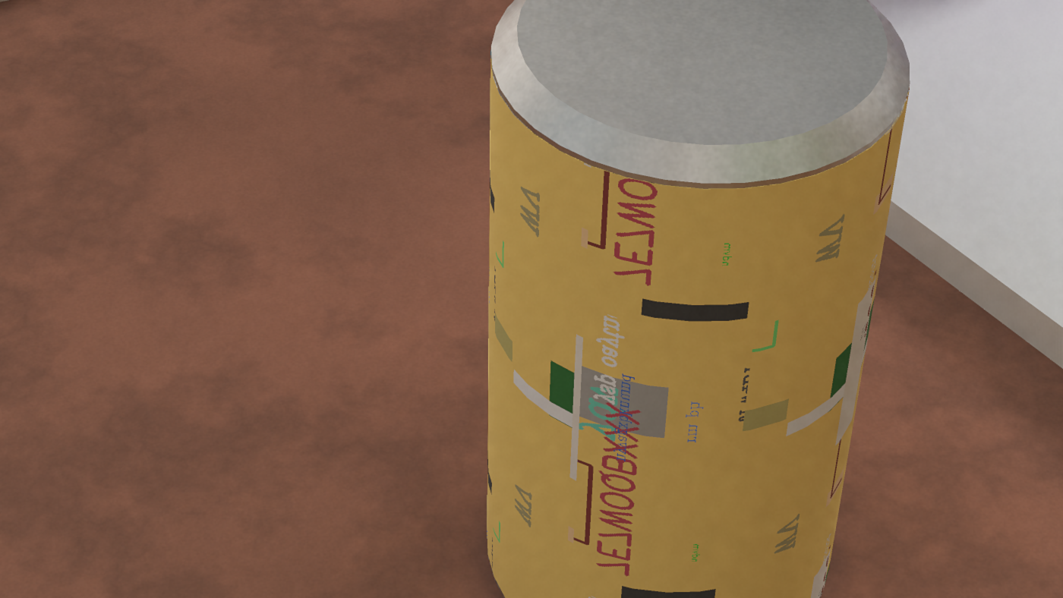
The surface at [582, 498] and the surface at [925, 97] are 7.6 inches apart.
The range from the camera to the surface at [541, 529] is 14.5 inches.
Of the surface at [925, 97] and the surface at [582, 498], nearest the camera position is the surface at [582, 498].
The z-distance from the camera to the surface at [609, 357] is 13.1 inches.
The actual distance between the surface at [981, 278] and the surface at [541, 529] is close to 5.6 inches.
The Euclidean distance from the surface at [492, 51] to the surface at [868, 246] measures 2.6 inches.
